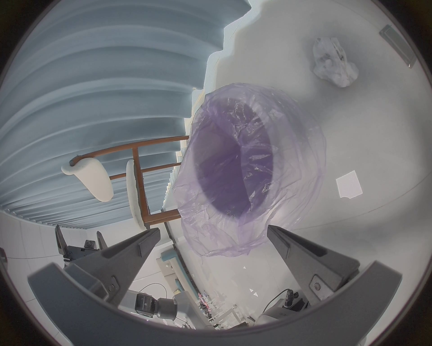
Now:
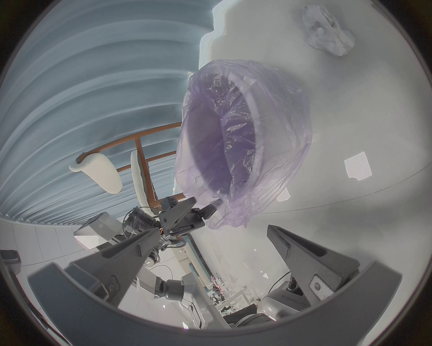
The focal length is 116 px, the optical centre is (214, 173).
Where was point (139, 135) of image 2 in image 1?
[138, 145]
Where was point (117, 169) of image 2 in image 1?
[110, 177]
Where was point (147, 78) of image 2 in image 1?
[152, 88]
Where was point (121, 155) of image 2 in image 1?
[115, 162]
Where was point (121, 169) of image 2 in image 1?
[114, 177]
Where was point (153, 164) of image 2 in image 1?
[147, 175]
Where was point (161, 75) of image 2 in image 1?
[166, 87]
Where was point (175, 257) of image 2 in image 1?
[161, 271]
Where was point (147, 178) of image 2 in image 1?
[142, 190]
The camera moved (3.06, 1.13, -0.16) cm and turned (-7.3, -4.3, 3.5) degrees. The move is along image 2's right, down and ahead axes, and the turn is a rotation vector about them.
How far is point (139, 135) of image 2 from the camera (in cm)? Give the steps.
In image 1: (138, 145)
Lens distortion: too large to triangulate
Depth by eye ≈ 53.7 cm
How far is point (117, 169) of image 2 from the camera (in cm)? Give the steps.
In image 1: (110, 177)
Lens distortion: too large to triangulate
Depth by eye ≈ 69.5 cm
